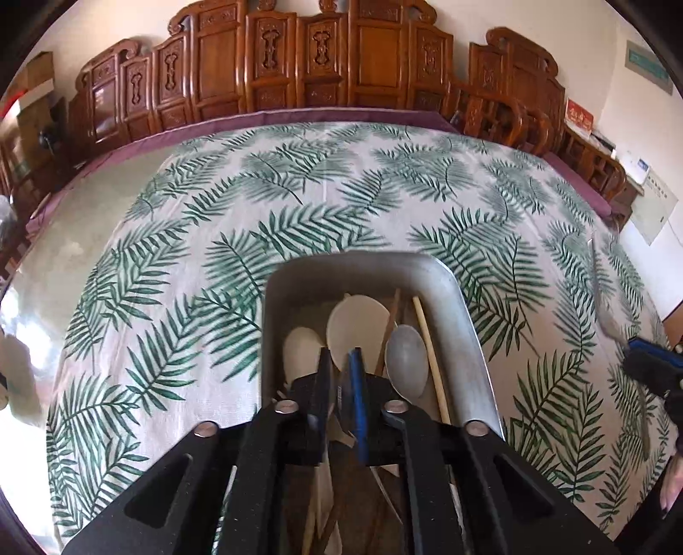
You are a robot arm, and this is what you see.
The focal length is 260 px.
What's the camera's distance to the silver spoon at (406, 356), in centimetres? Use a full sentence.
In camera coordinates, the silver spoon at (406, 356) has a depth of 15.8 centimetres.

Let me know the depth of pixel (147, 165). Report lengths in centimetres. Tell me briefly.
In camera coordinates, pixel (147, 165) has a depth of 38.9 centimetres.

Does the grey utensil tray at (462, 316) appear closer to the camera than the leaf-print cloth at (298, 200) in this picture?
yes

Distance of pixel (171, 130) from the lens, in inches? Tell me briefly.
Pixel (171, 130) lies at roughly 33.3 inches from the camera.

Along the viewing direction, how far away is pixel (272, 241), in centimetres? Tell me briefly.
The range from the camera to pixel (272, 241) is 25.2 centimetres.

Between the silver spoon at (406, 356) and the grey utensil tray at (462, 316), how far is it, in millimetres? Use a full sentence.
A straight line from the grey utensil tray at (462, 316) to the silver spoon at (406, 356) would be 44 millimetres long.

